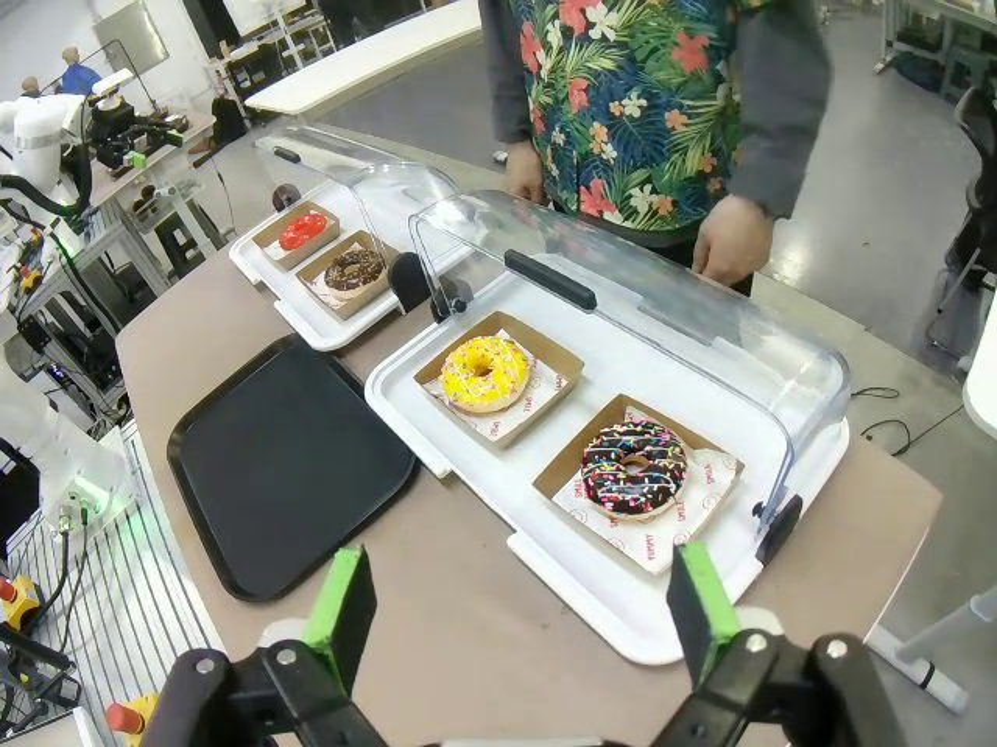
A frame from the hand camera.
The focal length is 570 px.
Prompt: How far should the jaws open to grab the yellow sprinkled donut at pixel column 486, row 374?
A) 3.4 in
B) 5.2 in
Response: A)

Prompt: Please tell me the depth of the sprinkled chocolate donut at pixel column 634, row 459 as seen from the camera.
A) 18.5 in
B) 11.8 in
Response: A)

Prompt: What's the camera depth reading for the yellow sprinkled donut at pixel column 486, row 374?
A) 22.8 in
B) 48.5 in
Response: A)

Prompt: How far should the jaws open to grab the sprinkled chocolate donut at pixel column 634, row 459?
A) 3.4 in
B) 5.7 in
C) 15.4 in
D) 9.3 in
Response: A)

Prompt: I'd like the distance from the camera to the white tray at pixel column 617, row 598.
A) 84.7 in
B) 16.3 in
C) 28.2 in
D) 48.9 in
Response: B)

